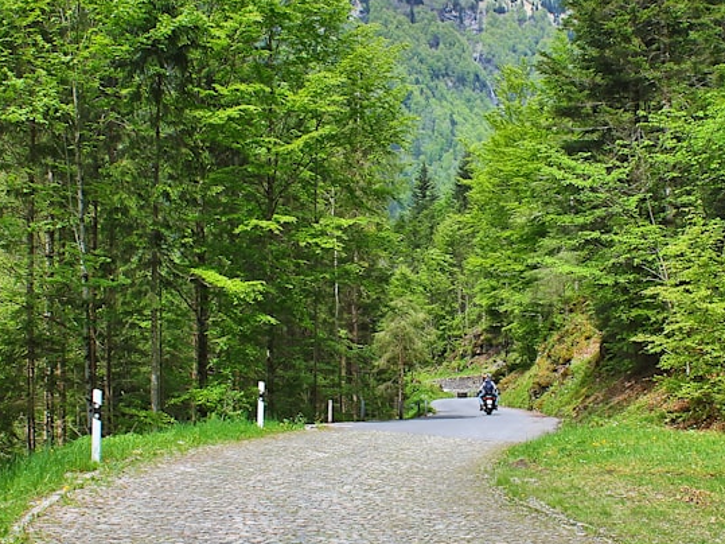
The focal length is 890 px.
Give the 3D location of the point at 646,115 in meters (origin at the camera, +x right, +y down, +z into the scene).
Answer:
(7.64, -4.22, 23.42)

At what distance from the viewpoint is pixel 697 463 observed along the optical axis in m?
13.4

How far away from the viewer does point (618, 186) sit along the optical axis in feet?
75.0

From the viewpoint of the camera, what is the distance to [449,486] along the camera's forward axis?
42.0 feet

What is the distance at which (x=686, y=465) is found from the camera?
44.0 ft

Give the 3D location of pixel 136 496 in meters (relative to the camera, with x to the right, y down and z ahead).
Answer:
(-2.84, 2.84, 11.62)

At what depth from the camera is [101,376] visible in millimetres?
27360

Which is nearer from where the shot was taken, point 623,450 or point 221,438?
point 623,450

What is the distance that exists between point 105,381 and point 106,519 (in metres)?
16.4

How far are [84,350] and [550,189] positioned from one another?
13668mm

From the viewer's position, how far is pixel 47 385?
23360mm

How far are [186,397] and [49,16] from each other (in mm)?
10018

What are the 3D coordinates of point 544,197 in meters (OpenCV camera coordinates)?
(5.58, -2.29, 26.98)

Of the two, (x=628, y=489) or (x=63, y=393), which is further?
(x=63, y=393)

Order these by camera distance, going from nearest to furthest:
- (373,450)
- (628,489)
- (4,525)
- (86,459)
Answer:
(4,525) → (628,489) → (86,459) → (373,450)

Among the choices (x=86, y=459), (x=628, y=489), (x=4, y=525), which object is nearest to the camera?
(x=4, y=525)

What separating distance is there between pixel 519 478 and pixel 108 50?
14543mm

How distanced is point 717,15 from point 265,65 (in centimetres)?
1322

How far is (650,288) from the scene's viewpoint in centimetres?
2043

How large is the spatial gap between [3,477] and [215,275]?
10775 millimetres

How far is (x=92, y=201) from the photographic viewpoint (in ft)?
75.5

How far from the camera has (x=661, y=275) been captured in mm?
22041

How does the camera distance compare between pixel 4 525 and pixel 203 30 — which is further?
pixel 203 30
